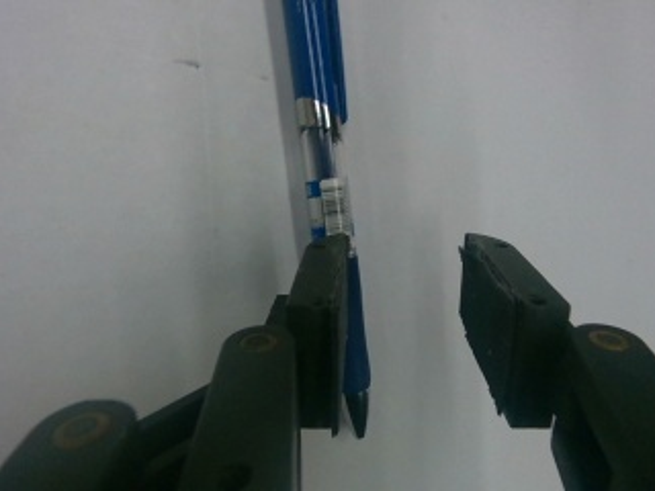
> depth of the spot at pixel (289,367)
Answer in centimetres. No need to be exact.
I'd say 6 centimetres.
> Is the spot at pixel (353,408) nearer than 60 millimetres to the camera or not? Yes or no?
no
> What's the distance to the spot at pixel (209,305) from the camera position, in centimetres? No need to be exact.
That's 12 centimetres.
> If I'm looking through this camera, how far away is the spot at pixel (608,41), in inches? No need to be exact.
Its depth is about 7 inches.
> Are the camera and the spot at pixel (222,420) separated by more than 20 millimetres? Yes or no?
yes
